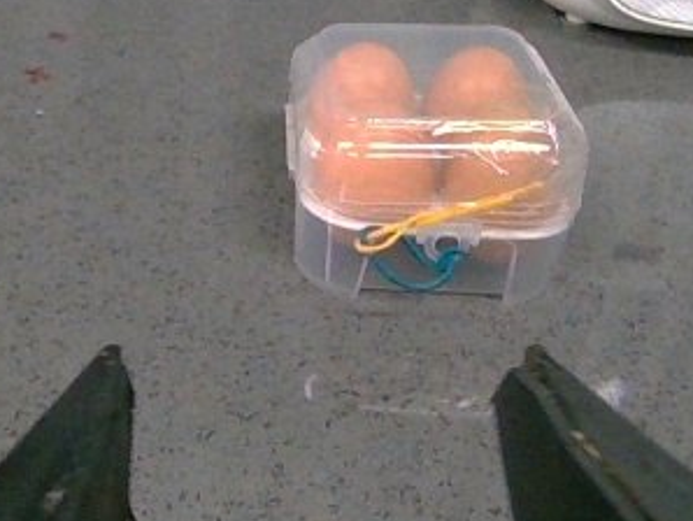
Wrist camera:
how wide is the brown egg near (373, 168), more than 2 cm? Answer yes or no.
Yes
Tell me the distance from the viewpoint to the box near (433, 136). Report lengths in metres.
0.315 m
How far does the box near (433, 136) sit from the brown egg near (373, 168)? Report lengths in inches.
1.0 in
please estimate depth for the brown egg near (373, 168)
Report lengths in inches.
12.2 in
